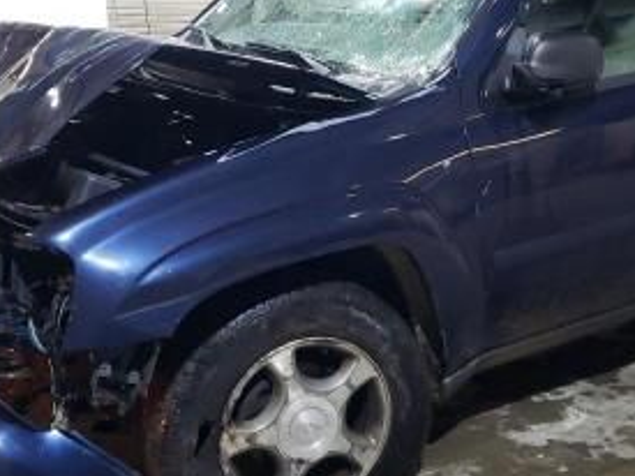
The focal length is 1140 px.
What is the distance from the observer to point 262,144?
2.64 m

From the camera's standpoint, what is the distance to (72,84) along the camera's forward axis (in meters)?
2.72

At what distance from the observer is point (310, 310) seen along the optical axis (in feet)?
8.82

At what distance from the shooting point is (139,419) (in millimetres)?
2782

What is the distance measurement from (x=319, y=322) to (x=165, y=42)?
851 millimetres

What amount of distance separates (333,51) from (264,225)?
853 millimetres

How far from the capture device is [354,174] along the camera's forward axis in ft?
8.80

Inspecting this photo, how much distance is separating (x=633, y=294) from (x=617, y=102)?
59 centimetres

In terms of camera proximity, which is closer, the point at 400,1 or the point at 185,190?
the point at 185,190

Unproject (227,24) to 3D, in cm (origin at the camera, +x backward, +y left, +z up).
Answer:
(-378, 29, 70)

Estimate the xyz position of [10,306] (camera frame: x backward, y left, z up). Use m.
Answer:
(-2.78, 0.73, -0.16)

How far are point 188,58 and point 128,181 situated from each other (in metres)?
0.45

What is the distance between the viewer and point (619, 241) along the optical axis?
3184mm

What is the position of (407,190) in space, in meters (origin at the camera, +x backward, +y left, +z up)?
(-2.75, -0.22, 0.11)

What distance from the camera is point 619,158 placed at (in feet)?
10.2

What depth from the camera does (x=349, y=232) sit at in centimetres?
266

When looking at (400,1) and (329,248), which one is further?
(400,1)

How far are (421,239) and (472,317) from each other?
12.3 inches

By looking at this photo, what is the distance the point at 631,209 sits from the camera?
125 inches

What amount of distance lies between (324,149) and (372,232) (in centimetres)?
23
